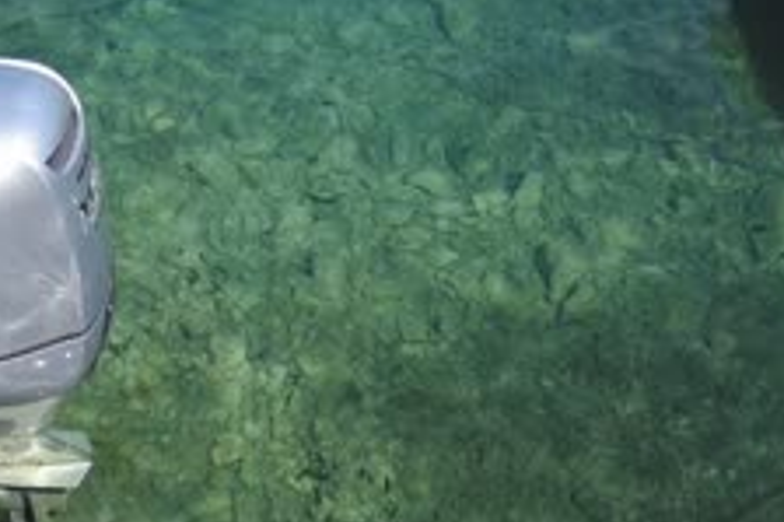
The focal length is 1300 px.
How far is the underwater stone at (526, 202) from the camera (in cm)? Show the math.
Opposite edges: (531, 171), (522, 226)
Physical size ≈ 16.2 cm
Size in pixels = √((531 - 522)² + (226 - 171)²) = 56 px
Depth = focal length × physical size / size in pixels = 1300 × 16.2 / 56 = 376.1 cm
